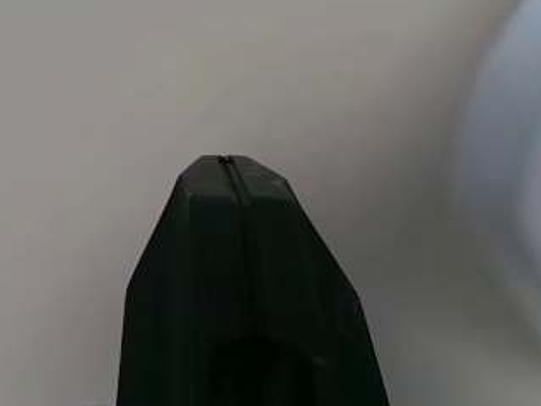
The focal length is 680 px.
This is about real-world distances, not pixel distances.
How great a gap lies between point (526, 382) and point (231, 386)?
0.286 feet

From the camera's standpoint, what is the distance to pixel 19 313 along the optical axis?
17.1cm

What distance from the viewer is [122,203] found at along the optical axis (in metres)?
0.173

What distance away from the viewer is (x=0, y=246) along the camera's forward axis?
17.8 centimetres

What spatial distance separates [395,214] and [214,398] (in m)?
0.093

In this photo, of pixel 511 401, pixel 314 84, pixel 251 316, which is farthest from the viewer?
pixel 314 84

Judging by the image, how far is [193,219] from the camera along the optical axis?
0.088 meters

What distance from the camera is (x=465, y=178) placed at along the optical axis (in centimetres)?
15.2

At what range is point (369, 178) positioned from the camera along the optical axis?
0.158m

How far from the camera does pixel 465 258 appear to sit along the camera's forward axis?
14.8 cm

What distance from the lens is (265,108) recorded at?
6.68 inches

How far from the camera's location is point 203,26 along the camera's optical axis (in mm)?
182

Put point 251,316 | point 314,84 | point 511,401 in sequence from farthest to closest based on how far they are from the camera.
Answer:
point 314,84 → point 511,401 → point 251,316

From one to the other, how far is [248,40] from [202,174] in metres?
0.085

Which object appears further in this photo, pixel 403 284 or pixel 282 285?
pixel 403 284

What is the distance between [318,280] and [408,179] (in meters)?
0.077

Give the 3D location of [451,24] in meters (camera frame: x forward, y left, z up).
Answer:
(0.164, -0.042, 0.042)

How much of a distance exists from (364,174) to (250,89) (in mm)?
38

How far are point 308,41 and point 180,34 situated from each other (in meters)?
0.037

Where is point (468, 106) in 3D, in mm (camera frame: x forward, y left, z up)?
(156, -43, 22)

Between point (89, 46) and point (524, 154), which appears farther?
point (89, 46)

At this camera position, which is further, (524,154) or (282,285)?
(524,154)

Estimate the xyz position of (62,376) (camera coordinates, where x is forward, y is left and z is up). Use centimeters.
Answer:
(16.3, 5.1, -4.3)
